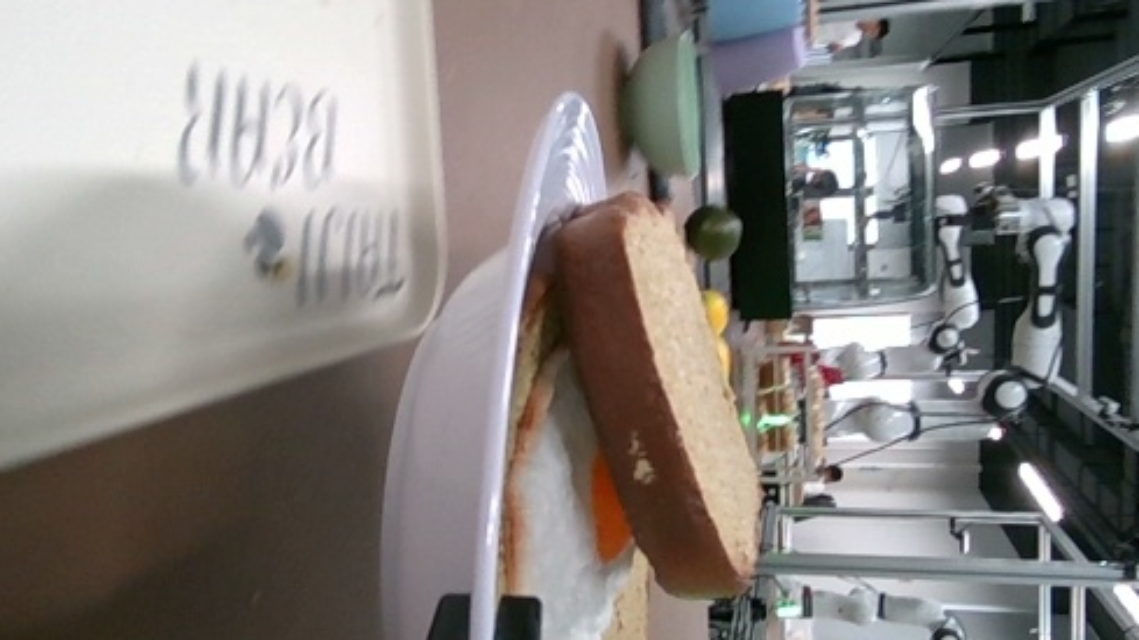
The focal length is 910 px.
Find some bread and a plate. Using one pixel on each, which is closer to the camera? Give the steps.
Bread: pixel (641, 345), depth ~ 21.0 cm
Plate: pixel (446, 473), depth ~ 16.9 cm
Depths: 16.9 < 21.0
Closer: plate
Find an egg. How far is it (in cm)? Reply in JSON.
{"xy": [574, 559], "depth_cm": 21.1}
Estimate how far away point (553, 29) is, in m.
0.589
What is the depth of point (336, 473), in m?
0.301
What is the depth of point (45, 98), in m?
0.186
